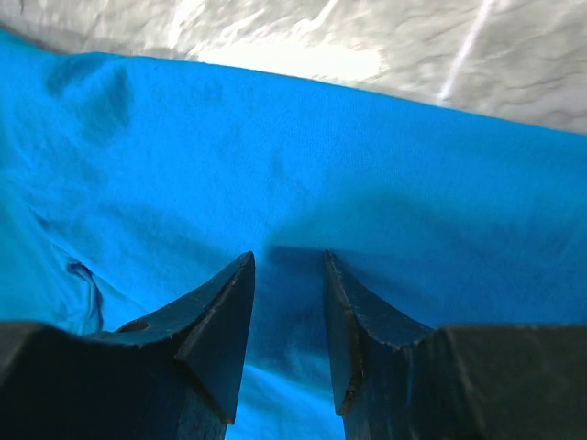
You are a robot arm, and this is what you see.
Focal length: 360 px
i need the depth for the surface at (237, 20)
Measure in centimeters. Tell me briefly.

It's roughly 13.6 cm from the lens.

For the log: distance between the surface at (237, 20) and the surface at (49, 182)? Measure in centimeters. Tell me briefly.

That's roughly 13.1 cm.

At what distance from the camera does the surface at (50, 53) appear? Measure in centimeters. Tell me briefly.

About 16.4 cm.

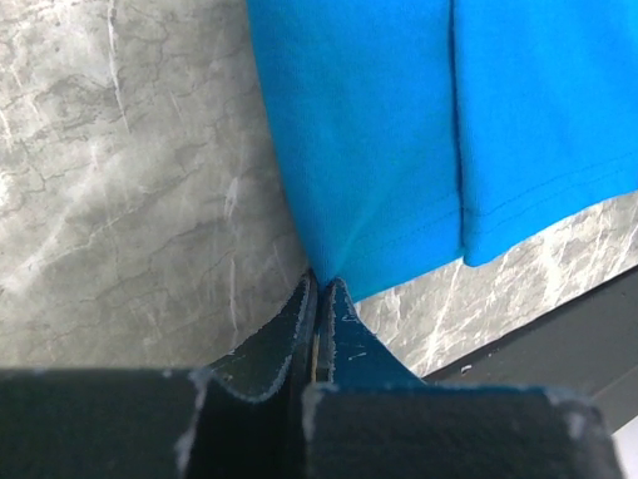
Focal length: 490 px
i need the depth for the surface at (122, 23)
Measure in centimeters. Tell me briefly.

It's roughly 10.6 cm from the lens.

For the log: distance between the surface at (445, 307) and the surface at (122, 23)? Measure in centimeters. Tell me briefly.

That's roughly 14.2 cm.

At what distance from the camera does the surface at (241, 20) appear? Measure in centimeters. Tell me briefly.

About 11.6 cm.

